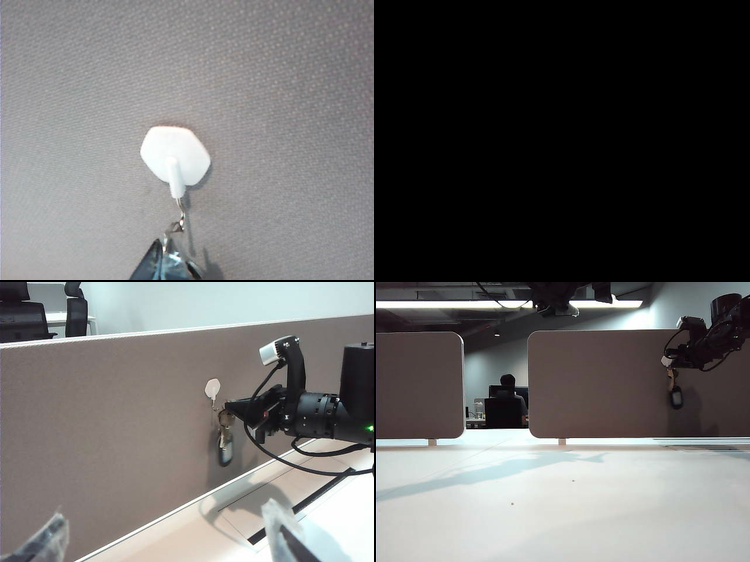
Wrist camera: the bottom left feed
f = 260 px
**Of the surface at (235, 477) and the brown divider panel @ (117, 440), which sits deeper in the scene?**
The surface at (235, 477)

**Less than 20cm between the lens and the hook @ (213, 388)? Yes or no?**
No

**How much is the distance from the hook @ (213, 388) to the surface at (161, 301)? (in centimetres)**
207cm

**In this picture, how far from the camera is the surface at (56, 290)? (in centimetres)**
312cm

